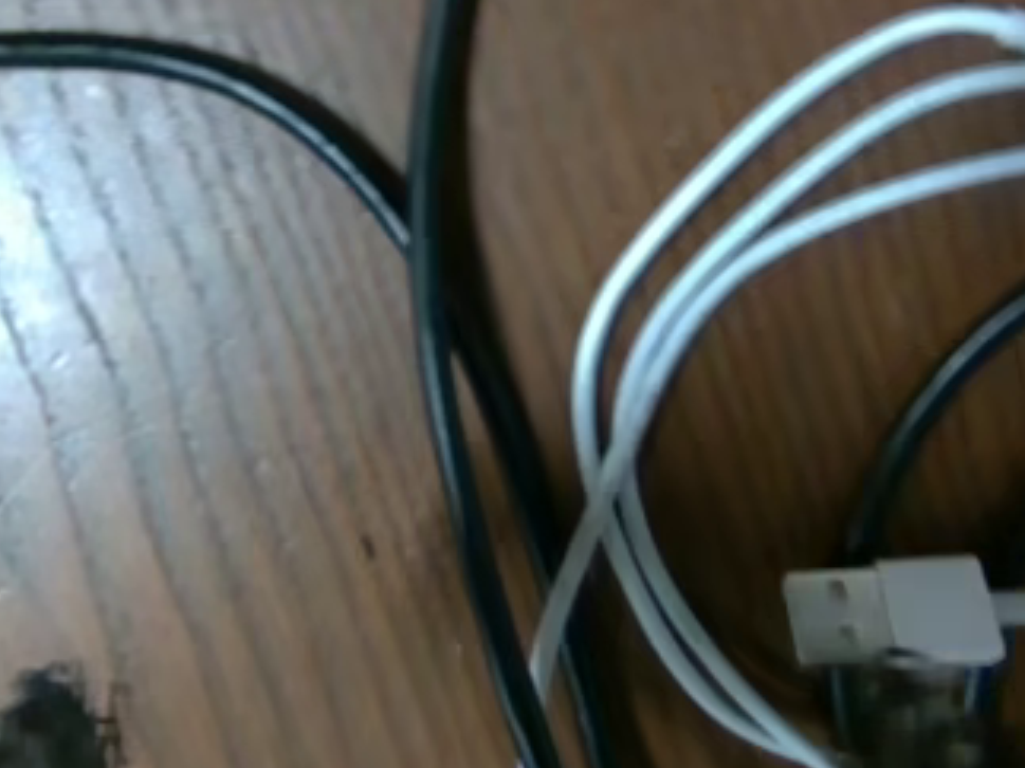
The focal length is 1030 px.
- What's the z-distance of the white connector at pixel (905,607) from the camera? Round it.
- ~0.14 m
